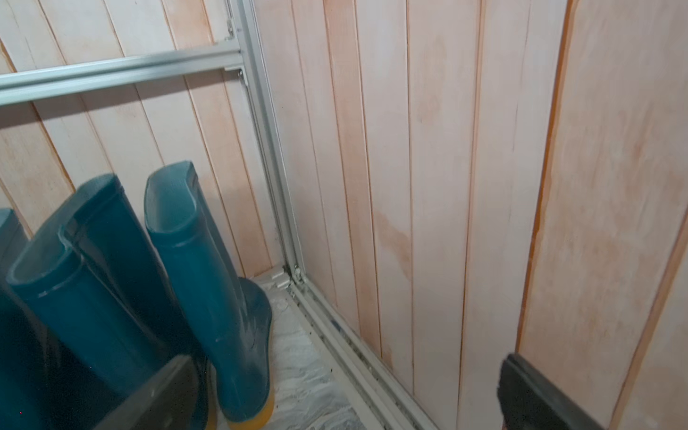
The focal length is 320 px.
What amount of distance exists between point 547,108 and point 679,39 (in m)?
0.053

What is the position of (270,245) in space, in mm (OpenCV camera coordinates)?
(-144, 52, 619)

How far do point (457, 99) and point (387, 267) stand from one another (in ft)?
0.688

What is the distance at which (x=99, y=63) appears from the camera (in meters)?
0.407

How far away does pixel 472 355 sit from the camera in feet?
0.971

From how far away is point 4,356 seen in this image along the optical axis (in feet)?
0.730

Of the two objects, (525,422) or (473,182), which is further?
(473,182)

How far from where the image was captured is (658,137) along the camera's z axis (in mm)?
132

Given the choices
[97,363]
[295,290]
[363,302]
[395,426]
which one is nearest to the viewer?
[97,363]

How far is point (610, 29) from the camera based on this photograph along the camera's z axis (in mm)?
131

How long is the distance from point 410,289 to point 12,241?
1.212 ft

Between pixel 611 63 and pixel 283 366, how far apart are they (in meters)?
0.467

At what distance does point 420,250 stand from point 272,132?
0.325 m

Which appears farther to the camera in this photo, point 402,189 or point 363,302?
point 363,302

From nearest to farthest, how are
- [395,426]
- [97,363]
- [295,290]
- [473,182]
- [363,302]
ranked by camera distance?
[473,182], [97,363], [395,426], [363,302], [295,290]

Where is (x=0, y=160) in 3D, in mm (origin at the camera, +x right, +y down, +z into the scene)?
(-440, -66, 407)

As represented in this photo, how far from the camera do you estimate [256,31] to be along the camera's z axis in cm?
44.8

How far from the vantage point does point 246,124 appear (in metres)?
0.528

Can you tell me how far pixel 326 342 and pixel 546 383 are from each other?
0.458 meters

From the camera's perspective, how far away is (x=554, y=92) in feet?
0.518

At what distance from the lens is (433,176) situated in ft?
0.824

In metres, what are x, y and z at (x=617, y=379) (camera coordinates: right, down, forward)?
(0.158, 0.088, 0.187)

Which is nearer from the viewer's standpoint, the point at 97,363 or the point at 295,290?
the point at 97,363
